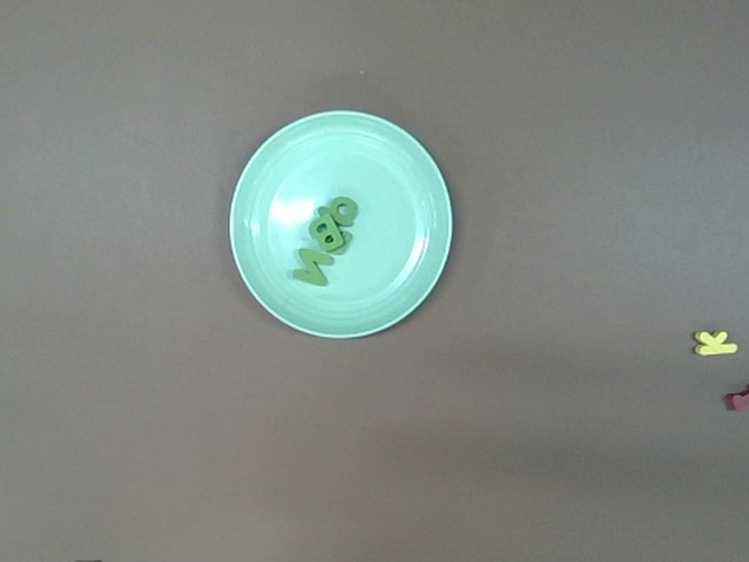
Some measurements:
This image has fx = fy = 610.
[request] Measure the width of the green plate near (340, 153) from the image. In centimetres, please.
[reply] 19.9
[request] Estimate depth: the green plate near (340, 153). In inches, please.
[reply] 21.8
